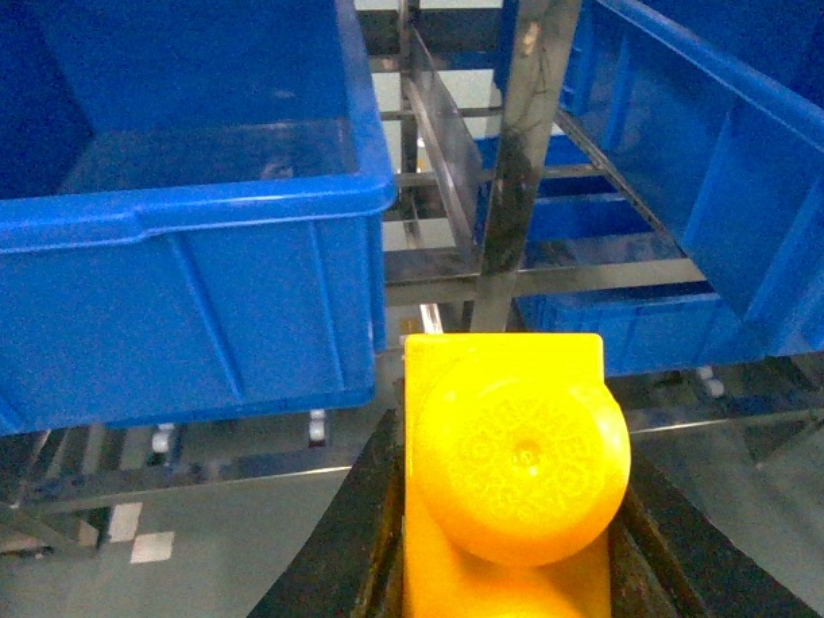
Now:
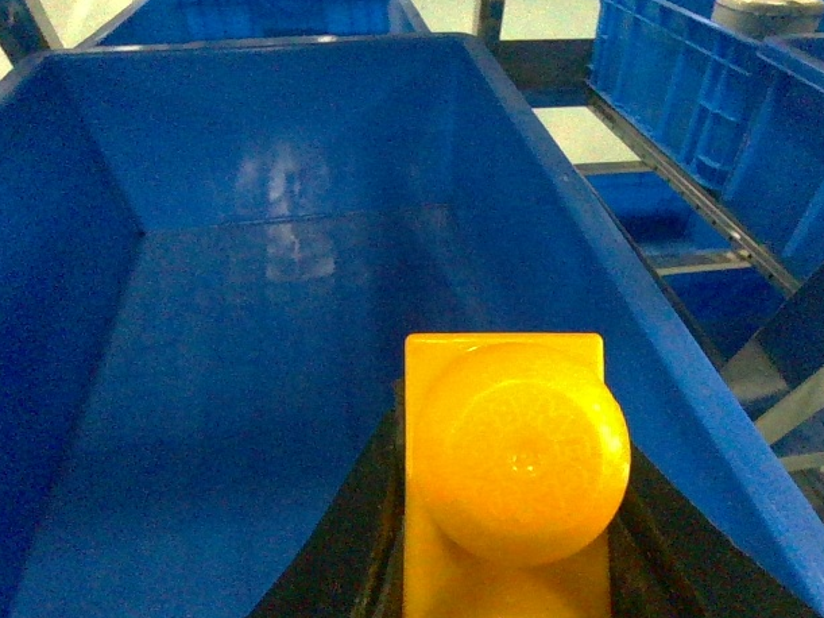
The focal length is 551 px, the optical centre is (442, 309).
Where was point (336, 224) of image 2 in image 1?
[246, 130]
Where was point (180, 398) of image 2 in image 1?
hidden
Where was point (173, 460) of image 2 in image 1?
hidden
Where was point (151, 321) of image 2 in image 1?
[85, 185]
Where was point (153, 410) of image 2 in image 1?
hidden
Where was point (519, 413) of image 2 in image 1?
moved
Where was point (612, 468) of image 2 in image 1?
on the gripper
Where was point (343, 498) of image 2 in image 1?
on the gripper
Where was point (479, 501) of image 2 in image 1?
moved
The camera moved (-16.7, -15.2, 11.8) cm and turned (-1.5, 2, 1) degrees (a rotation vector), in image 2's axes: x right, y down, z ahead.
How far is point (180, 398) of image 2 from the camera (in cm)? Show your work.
In image 1: hidden, so can't triangulate
Estimated depth ≈ 39.8 cm
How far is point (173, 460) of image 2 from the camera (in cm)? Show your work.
In image 1: hidden, so can't triangulate
Estimated depth ≈ 36.1 cm
